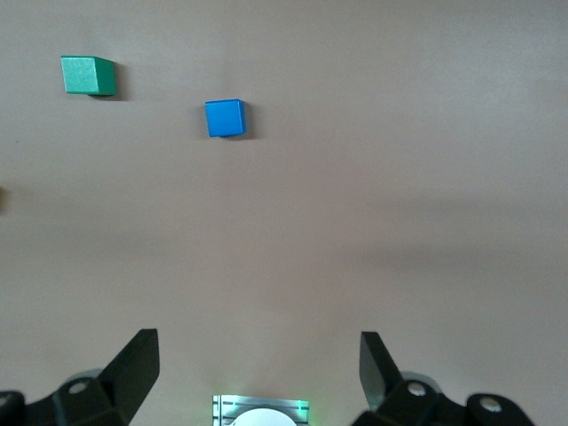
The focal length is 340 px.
Which is nearer the left edge of the frame, the green block at pixel (87, 74) or the blue block at pixel (225, 114)? The green block.
If a vertical line swept across the image from right to left, which would it hit last: the blue block at pixel (225, 114) or the green block at pixel (87, 74)? The green block.
